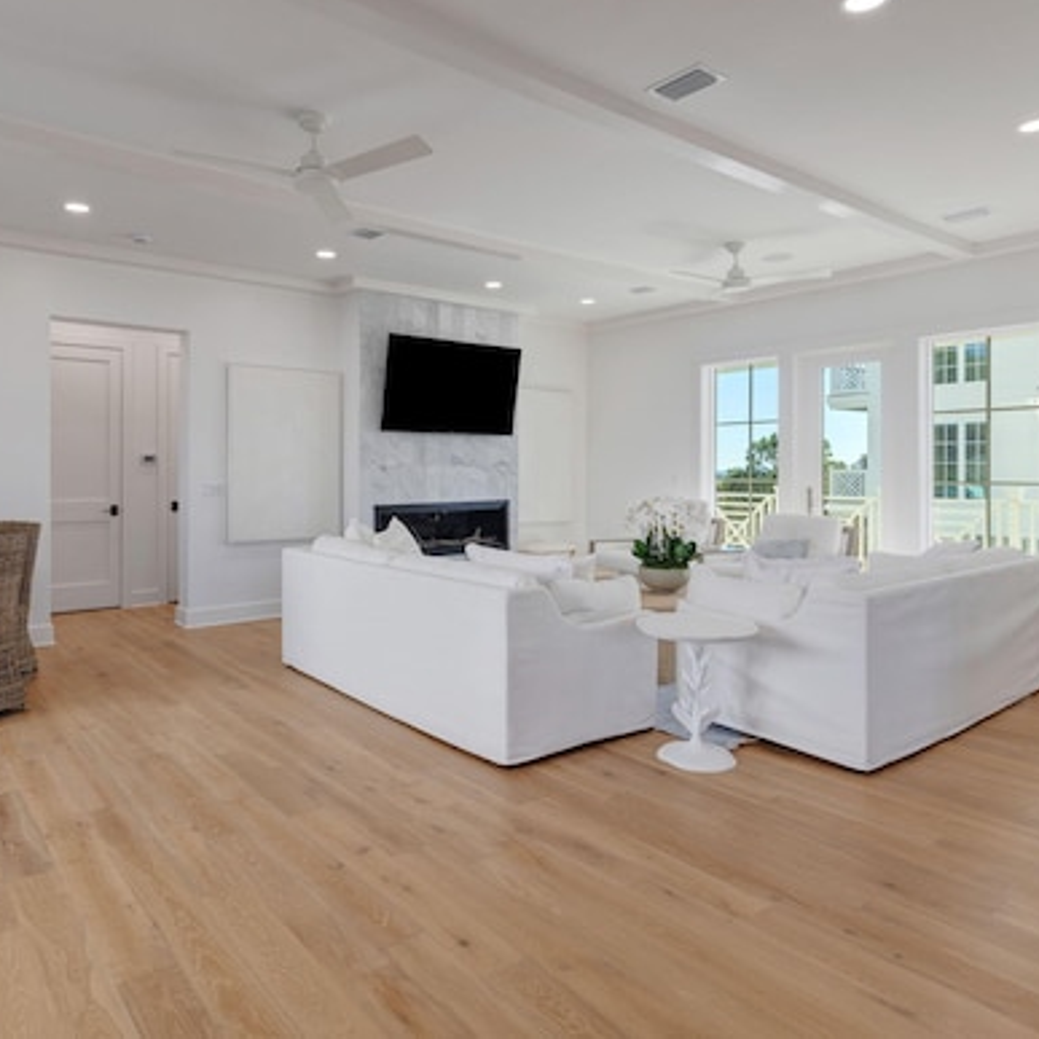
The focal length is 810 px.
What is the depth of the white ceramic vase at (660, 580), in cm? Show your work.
Edges: (636, 576), (688, 578)
Actual size ~ 31.7 cm
Size in pixels = sqrt((688 - 636)**2 + (578 - 576)**2) = 52 px
Depth = focal length * actual size / size in pixels = 810 * 31.7 / 52 = 493.8 cm
